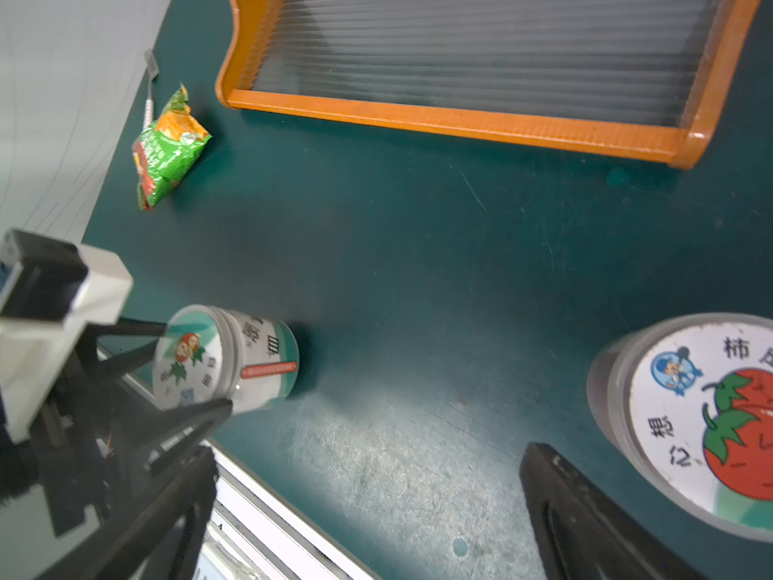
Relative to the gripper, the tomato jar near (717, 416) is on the right.
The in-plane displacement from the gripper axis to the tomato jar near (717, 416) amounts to 151 mm right and 24 mm down.
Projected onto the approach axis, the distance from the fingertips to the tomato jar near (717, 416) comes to 40 mm.
